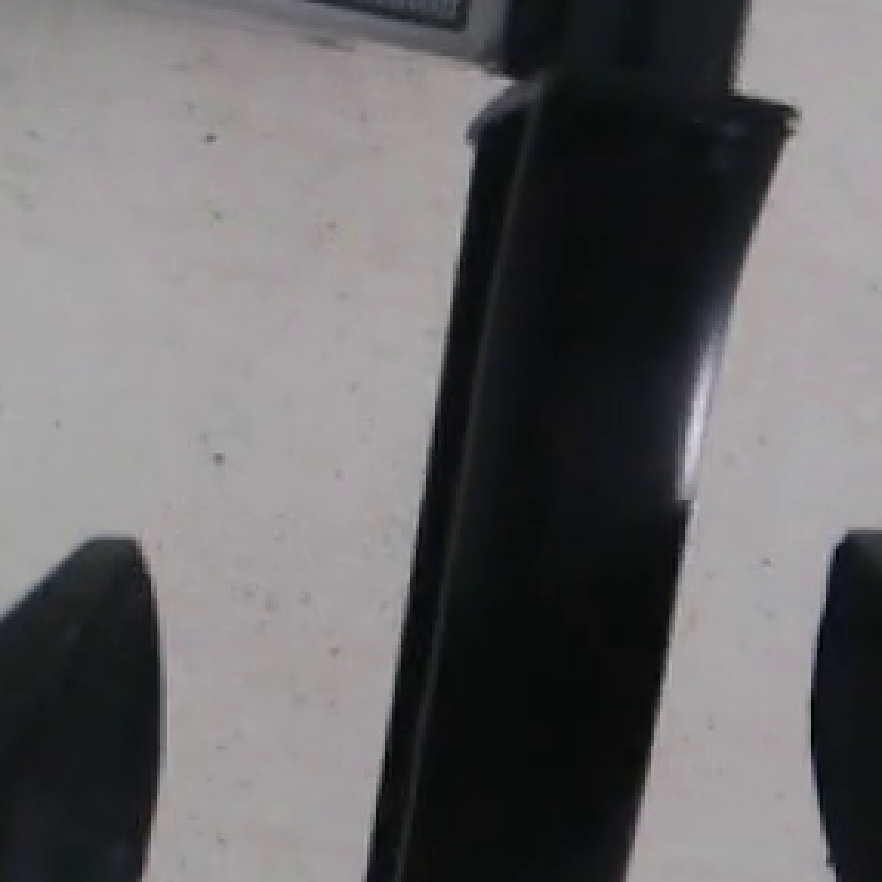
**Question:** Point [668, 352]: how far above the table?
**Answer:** 3.4 inches

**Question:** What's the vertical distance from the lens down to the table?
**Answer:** 7.2 inches

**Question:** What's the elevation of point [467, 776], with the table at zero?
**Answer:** 3.4 inches

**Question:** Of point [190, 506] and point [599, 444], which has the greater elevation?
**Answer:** Point [599, 444]

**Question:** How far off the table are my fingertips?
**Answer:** 2.6 inches

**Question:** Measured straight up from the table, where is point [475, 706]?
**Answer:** 3.4 inches

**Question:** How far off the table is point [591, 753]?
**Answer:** 3.4 inches

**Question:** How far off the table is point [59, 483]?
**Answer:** 0.0 inches

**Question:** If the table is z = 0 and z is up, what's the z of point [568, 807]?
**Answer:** 3.4 inches

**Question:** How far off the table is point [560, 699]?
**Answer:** 3.4 inches

